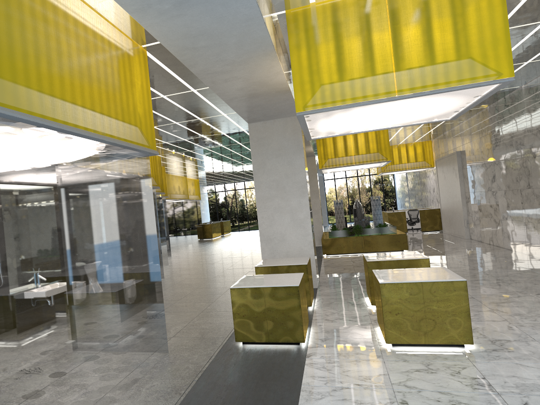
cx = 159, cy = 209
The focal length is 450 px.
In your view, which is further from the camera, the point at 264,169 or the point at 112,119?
the point at 264,169

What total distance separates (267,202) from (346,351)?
707 centimetres

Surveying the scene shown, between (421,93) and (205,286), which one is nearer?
(421,93)

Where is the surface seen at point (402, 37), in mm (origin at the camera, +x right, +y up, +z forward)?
(3791, 2690, 7032)

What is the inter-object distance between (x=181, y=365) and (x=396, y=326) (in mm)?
3736

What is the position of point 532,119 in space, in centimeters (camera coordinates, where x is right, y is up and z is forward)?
(1229, 297, 1487)

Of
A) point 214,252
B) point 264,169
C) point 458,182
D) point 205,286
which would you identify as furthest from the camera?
point 214,252

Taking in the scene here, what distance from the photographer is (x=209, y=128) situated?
17.6 m

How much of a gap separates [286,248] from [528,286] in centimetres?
607

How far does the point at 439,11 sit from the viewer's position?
685 centimetres

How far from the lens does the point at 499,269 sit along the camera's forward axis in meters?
14.0

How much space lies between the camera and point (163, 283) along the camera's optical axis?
17711 millimetres

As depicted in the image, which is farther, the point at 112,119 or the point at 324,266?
the point at 324,266

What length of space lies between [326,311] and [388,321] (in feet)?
10.3

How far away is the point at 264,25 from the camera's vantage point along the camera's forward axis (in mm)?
6794

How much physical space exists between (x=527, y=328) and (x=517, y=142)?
11206 millimetres

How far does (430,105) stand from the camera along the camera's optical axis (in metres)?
7.99

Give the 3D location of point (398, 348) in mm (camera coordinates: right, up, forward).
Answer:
(4065, -2390, 7711)

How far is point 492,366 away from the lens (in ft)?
21.6

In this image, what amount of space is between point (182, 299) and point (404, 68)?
361 inches

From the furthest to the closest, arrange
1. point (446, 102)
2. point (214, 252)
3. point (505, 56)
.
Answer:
1. point (214, 252)
2. point (446, 102)
3. point (505, 56)

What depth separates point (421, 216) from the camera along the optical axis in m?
29.1

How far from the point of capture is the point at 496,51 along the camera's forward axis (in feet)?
21.7
